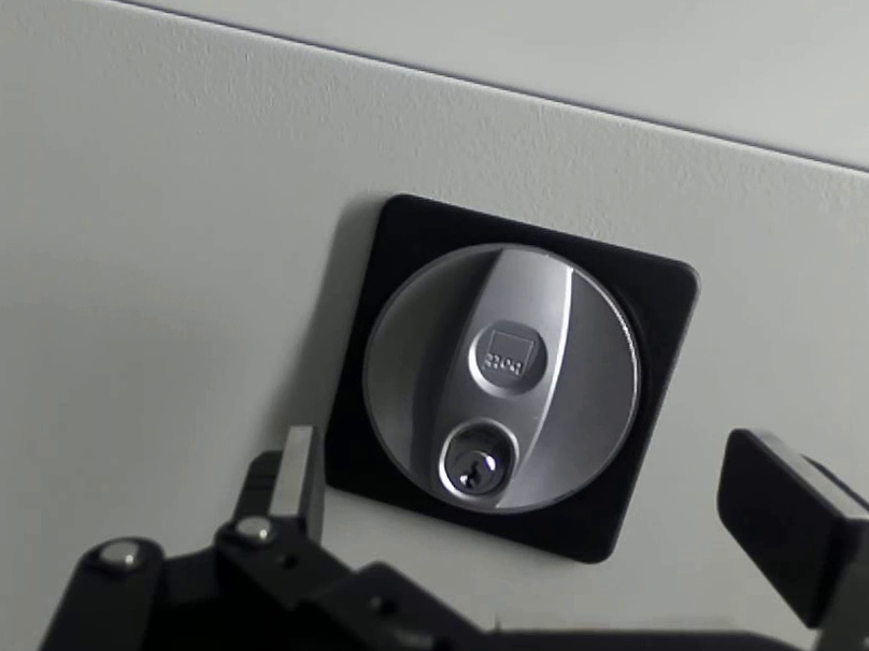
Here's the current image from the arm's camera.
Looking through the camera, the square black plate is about 202 mm away.
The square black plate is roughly 86 mm across.
